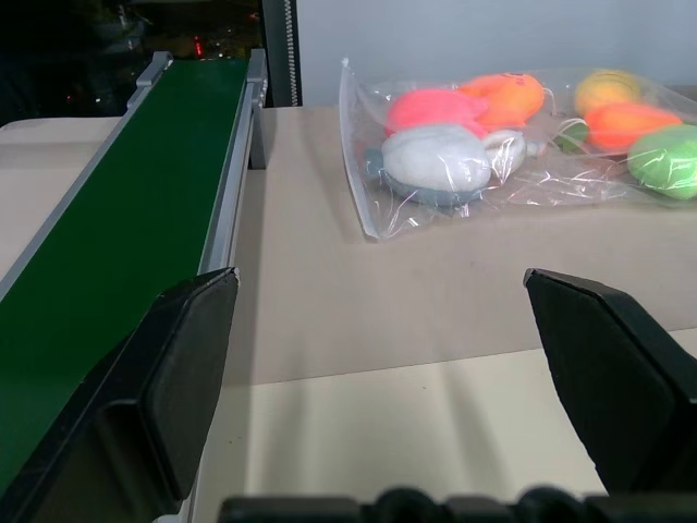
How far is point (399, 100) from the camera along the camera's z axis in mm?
413

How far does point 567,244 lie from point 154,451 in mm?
304

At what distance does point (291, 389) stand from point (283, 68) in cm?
60.9

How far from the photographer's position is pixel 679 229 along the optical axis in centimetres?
31.3

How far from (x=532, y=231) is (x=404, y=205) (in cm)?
9.5

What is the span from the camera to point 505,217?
32.3cm

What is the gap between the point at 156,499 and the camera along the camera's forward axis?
67mm

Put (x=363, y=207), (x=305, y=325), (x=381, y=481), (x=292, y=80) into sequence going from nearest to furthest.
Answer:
1. (x=381, y=481)
2. (x=305, y=325)
3. (x=363, y=207)
4. (x=292, y=80)

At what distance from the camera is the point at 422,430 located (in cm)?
19.1

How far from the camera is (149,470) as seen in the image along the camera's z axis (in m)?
0.064

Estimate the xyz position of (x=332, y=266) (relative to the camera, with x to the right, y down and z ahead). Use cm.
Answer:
(-1.0, 0.2, 28.0)

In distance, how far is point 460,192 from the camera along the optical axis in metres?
0.310

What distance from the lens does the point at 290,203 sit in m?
0.340

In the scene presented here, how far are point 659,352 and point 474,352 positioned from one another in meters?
0.165

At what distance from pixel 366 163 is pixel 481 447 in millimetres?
244

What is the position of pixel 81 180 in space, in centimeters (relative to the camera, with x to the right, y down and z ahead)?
(-15.7, -4.9, 25.0)

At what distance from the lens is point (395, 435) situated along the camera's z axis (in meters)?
0.189

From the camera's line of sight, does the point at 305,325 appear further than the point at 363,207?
No

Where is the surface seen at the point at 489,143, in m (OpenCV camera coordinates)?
(0.109, -0.092, 0.330)

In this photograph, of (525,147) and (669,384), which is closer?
(669,384)

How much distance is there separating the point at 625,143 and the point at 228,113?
1.126 ft

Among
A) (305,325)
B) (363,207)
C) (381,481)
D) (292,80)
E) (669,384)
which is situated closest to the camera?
(669,384)

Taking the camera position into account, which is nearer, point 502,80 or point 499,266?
point 499,266
